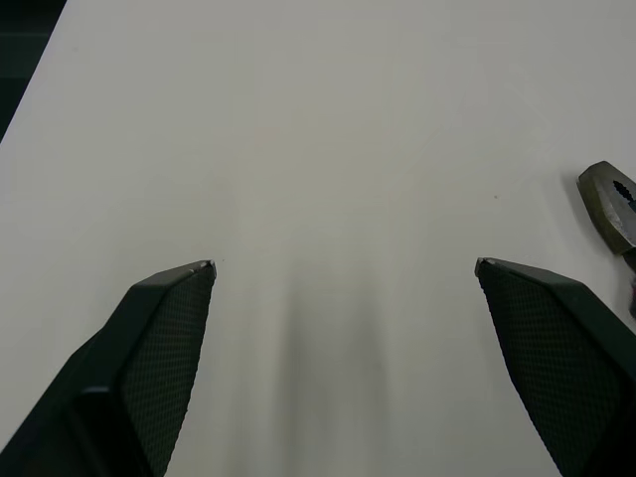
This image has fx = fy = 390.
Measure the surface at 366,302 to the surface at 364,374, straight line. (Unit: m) 0.029
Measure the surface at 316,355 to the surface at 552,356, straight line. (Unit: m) 0.101
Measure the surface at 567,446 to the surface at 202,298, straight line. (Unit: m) 0.079
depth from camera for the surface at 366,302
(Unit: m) 0.166
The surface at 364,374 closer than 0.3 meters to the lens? Yes.
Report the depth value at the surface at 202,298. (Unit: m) 0.093
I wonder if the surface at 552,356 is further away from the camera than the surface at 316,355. No.
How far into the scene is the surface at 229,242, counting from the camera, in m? 0.183
